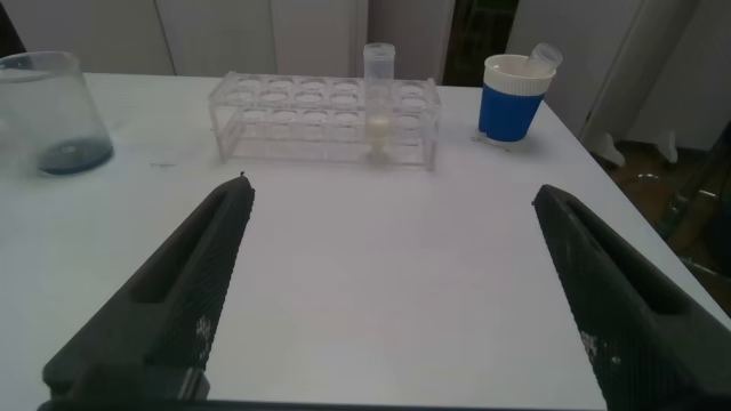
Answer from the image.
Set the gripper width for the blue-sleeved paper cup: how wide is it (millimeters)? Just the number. 63
